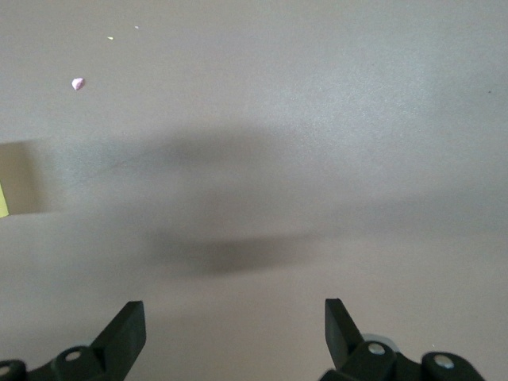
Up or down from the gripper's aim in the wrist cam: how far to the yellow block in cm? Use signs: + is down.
-2.8
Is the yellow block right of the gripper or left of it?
left
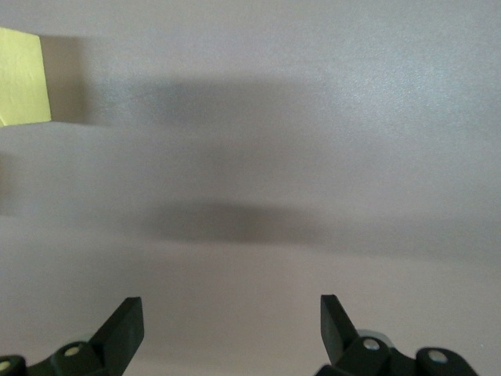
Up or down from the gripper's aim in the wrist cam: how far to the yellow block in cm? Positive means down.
-12.8
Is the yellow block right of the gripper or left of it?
left
